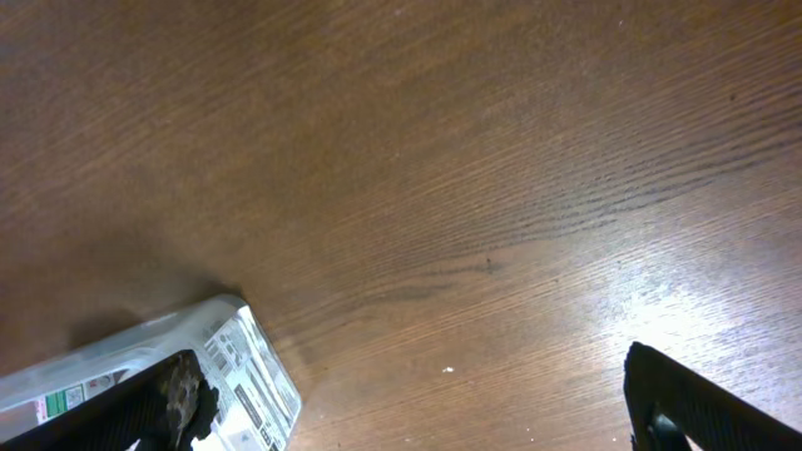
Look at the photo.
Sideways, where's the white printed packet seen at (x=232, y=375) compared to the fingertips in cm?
10.0 cm to the left.
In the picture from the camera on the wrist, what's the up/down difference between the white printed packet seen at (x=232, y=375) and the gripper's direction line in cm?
11.3 cm down.
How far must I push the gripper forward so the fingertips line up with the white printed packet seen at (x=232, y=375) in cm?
~11.2 cm.
